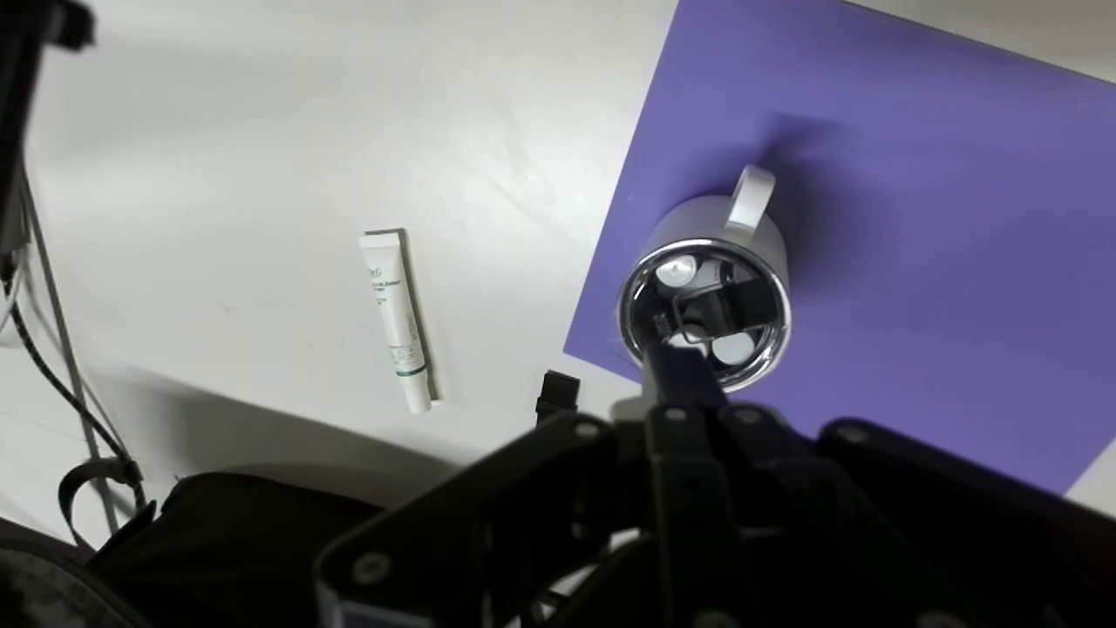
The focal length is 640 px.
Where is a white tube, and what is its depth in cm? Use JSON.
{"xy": [398, 310], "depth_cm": 47.7}
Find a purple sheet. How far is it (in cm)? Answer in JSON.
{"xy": [923, 288], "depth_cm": 37.7}
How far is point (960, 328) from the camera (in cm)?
38.1
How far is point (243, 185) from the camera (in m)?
0.489
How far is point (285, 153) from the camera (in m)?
0.467
